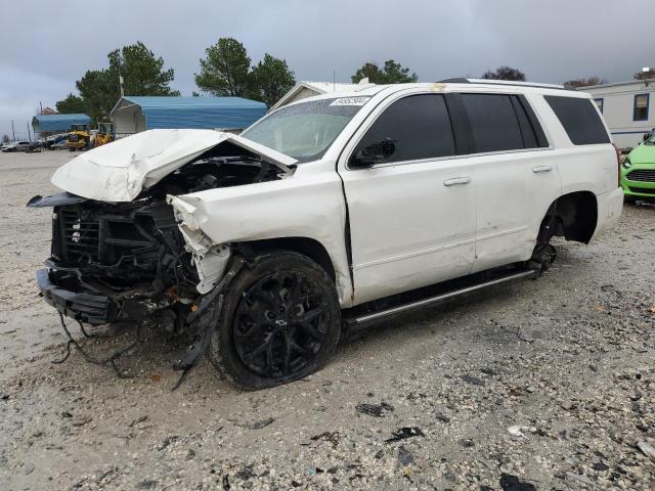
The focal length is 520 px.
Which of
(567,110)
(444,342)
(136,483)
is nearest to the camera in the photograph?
(136,483)

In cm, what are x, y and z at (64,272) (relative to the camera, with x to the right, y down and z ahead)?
(-179, 18, 357)

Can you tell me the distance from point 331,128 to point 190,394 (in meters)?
2.09

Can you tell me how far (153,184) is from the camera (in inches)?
127

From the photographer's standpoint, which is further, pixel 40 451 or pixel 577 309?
pixel 577 309

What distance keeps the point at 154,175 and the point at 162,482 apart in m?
1.73

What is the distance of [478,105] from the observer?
4371 mm

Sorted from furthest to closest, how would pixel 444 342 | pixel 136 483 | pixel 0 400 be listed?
pixel 444 342 → pixel 0 400 → pixel 136 483

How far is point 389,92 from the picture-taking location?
12.9 ft

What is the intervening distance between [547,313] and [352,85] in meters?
2.82

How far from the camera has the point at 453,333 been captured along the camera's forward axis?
13.9 ft

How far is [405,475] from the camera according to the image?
8.41 feet

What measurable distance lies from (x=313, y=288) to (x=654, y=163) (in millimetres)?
8891

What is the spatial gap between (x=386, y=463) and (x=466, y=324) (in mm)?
2040

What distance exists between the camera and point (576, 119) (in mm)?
5102

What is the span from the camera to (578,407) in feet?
10.2

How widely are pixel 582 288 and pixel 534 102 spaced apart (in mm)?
1911

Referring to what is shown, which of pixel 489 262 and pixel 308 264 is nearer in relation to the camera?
pixel 308 264

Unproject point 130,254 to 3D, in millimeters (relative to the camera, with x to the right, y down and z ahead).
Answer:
(-1287, 57, 3426)

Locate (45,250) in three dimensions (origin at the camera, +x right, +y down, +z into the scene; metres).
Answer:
(-3.97, 0.06, 7.39)

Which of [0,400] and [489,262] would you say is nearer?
[0,400]

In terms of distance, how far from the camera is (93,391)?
3443 mm

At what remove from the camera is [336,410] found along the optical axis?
314 centimetres
